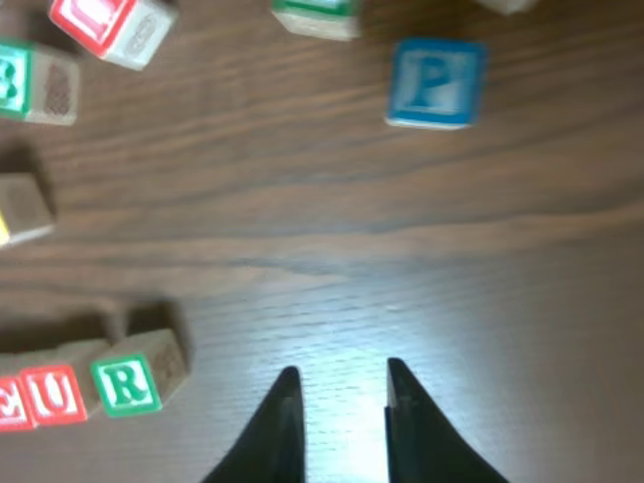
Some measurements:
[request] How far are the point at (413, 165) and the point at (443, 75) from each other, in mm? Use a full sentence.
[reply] The vector from the point at (413, 165) to the point at (443, 75) has a length of 47 mm.
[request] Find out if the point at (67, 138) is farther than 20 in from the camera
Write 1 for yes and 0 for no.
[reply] 0
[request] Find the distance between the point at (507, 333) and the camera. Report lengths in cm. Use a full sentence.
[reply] The range from the camera to the point at (507, 333) is 20.7 cm.
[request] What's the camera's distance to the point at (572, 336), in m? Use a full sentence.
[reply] The estimated depth of the point at (572, 336) from the camera is 0.202 m.
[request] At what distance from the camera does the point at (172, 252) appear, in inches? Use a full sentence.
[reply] From the lens, the point at (172, 252) is about 8.9 in away.
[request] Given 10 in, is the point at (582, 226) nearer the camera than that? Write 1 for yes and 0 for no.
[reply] 1
